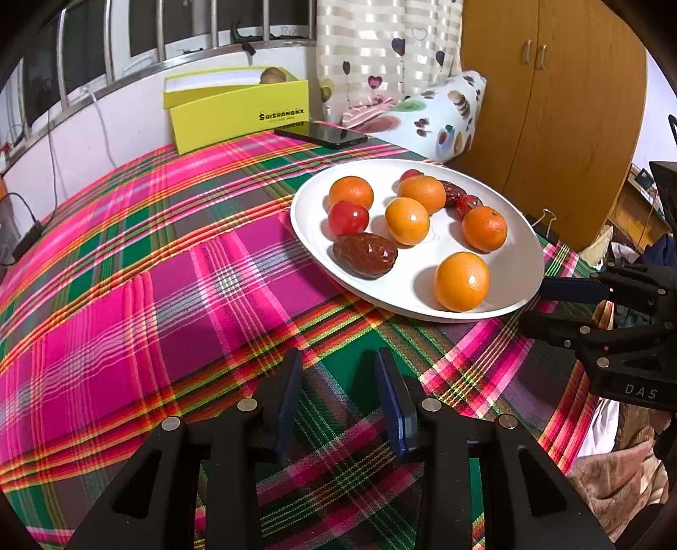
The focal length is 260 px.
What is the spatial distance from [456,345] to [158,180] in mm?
408

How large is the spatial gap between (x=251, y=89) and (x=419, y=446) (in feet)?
1.712

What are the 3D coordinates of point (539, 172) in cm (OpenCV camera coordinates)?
(68.3, -39.0, 62.5)

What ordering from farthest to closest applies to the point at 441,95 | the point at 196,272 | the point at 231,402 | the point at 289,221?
the point at 441,95
the point at 289,221
the point at 196,272
the point at 231,402

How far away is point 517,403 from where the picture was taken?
107mm

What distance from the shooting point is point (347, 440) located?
102 mm

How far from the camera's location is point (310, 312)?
148mm

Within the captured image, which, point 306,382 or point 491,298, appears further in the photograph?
point 491,298

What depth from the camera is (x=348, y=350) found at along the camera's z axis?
5.21 inches

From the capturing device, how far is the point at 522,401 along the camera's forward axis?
10.7cm

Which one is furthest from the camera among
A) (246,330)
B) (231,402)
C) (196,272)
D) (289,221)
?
(289,221)

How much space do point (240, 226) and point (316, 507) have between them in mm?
201

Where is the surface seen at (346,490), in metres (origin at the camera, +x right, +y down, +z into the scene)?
(0.003, 0.086, 0.086)

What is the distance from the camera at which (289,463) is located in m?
0.094

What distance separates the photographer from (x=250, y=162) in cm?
30.2

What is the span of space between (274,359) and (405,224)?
4.49 inches

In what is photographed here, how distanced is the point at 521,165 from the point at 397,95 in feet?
1.590

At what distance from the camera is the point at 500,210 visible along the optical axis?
0.199 metres

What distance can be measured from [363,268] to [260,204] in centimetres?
13.3

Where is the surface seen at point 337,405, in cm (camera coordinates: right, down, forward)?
(0.0, 5.5, 11.3)

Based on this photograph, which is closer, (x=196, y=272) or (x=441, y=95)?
(x=196, y=272)

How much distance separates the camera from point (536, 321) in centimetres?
12.6
